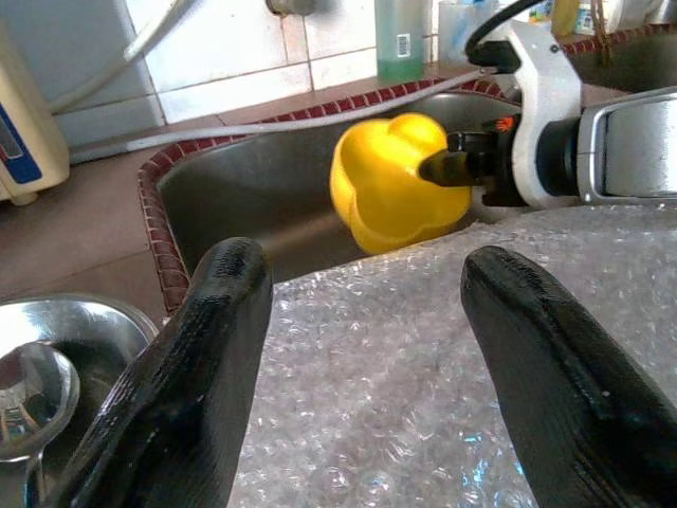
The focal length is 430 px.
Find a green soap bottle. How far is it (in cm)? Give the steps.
Location: (400, 18)
Edge pixels: (377, 41), (422, 41)
Apparent size = 422 - 377 = 45 px
Real size: about 5.7 cm
Distance = focal length * real size / apparent size = 430 * 5.7 / 45 = 54.5 cm
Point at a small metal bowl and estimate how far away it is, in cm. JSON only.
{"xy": [102, 333], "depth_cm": 19.2}
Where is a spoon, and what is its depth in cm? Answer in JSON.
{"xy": [38, 378], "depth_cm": 17.7}
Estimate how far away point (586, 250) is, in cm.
18.9
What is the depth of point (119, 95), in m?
0.46
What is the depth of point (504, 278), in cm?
8.8
